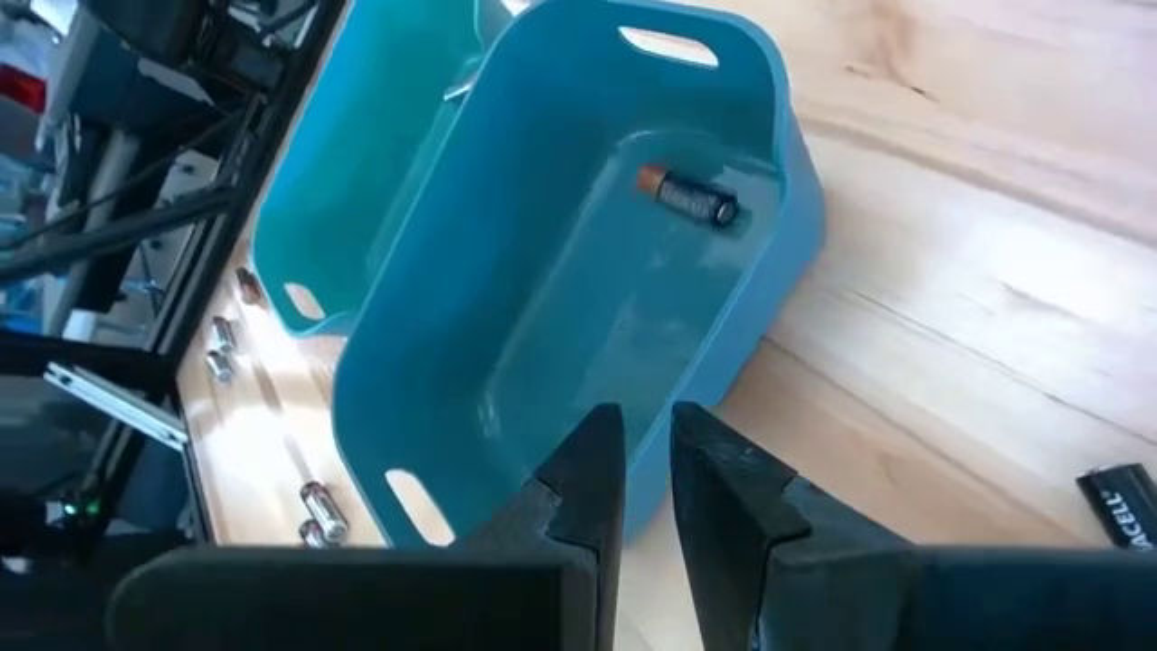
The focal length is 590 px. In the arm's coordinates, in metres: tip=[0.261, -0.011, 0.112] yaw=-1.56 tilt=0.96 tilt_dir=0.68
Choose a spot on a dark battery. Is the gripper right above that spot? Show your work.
Dark battery: pixel (705, 201)
Where the gripper would land: (855, 475)
Offset right in the picture ≈ -0.038 m
Offset up in the picture ≈ 0.110 m
Picture right, in the arm's axes = (cos(yaw), sin(yaw)) = (cos(-1.56), sin(-1.56)) = (0.011, -1.000)
Picture up, in the arm's axes = (-sin(yaw), cos(yaw)) = (1.000, 0.011)
Move = offset right × picture right + offset up × picture up = -0.038 × (0.011, -1.000) + 0.110 × (1.000, 0.011) = (0.110, 0.039) m
New position = tip + move = (0.261, -0.011) + (0.110, 0.039) = (0.371, 0.028) m
Distance to move = √(0.110² + 0.039²) = 0.117 m
Lined up (within 0.02 m)? 0.117 ≥ 0.02, so no
